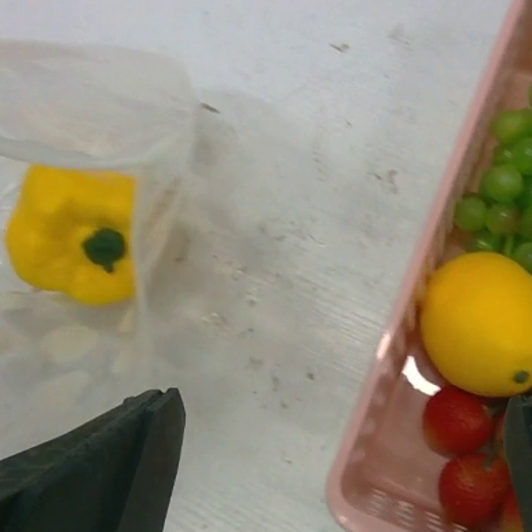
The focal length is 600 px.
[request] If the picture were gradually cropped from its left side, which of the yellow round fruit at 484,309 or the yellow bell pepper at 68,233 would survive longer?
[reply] the yellow round fruit
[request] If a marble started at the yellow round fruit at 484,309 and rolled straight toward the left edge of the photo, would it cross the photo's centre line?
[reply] yes
